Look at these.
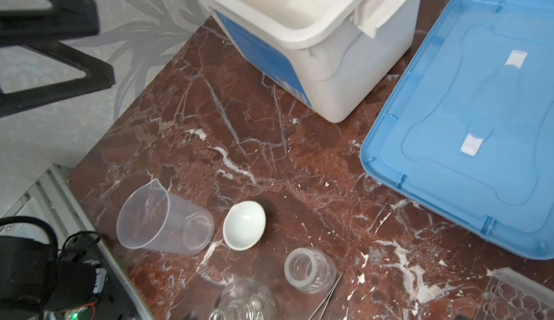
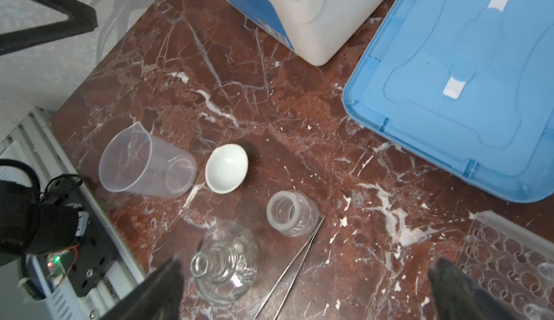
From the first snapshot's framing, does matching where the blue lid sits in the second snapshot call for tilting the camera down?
yes

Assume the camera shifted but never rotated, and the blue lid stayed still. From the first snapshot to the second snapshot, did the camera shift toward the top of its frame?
no

